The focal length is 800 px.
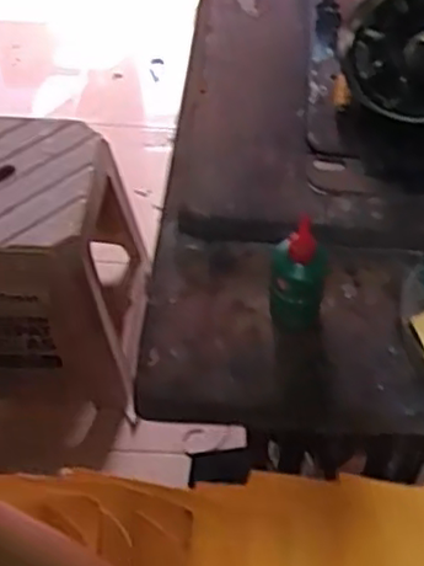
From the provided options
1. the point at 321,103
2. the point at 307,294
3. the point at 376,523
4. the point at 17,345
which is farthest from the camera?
the point at 17,345

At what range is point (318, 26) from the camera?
0.90 meters

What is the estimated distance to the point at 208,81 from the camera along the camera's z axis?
81.7cm

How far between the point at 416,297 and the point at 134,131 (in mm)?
1497

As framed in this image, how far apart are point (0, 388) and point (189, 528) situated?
94.3 centimetres

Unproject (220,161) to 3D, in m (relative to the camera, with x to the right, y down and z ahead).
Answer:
(0.009, -0.113, 0.749)

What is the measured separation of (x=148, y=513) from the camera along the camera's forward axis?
21.51 inches

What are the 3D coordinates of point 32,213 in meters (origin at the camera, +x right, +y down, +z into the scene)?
(-0.258, -0.102, 1.201)

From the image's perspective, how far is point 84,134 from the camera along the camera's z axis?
4.325 ft

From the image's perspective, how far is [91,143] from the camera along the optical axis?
1294mm

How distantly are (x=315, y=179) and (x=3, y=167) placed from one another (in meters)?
0.67

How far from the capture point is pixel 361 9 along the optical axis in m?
0.59

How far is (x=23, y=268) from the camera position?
121.6 centimetres

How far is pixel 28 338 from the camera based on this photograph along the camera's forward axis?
1.32 m

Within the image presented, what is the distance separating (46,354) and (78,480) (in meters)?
0.82

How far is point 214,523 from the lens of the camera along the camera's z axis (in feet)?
1.76

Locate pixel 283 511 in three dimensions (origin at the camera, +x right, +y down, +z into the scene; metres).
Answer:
(0.048, 0.152, 0.537)

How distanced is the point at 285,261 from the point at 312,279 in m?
0.03

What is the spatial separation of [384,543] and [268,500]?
0.268 ft

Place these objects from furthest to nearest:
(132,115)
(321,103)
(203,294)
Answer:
1. (132,115)
2. (321,103)
3. (203,294)

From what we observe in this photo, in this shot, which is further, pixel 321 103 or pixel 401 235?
pixel 321 103

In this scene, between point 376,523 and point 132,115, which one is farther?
point 132,115

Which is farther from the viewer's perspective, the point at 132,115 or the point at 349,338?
the point at 132,115
